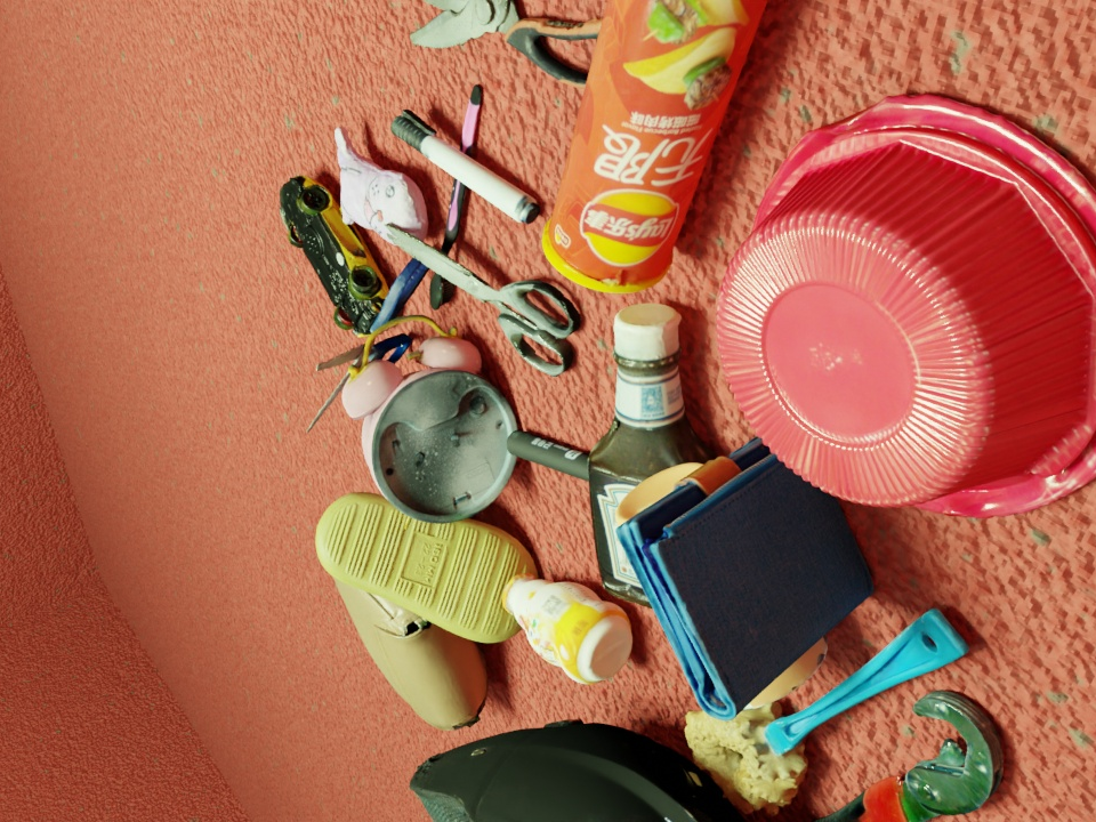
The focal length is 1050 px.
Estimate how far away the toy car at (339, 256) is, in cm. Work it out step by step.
Edges: (285, 182), (370, 331)
Physical span across the line of sight: about 14.6 cm
Span in the image = sqrt((370 - 285)^2 + (331 - 182)^2) = 172 px
Distance from the camera = focal length * physical span / span in the image = 1050 * 14.6 / 172 = 89.1 cm
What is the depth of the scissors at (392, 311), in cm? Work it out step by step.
Edges: (428, 267), (307, 429)
Physical span across the line of sight: about 15.6 cm
Span in the image = sqrt((428 - 307)^2 + (429 - 267)^2) = 202 px
Distance from the camera = focal length * physical span / span in the image = 1050 * 15.6 / 202 = 81.1 cm
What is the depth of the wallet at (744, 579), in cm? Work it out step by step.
Edges: (663, 630), (844, 513)
Physical span across the line of sight: about 10.8 cm
Span in the image = sqrt((844 - 663)^2 + (630 - 513)^2) = 216 px
Distance from the camera = focal length * physical span / span in the image = 1050 * 10.8 / 216 = 52.5 cm
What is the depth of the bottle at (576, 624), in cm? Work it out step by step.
Edges: (511, 582), (626, 663)
Physical span across the line of sight: about 10.6 cm
Span in the image = sqrt((626 - 511)^2 + (663 - 582)^2) = 141 px
Distance from the camera = focal length * physical span / span in the image = 1050 * 10.6 / 141 = 78.9 cm
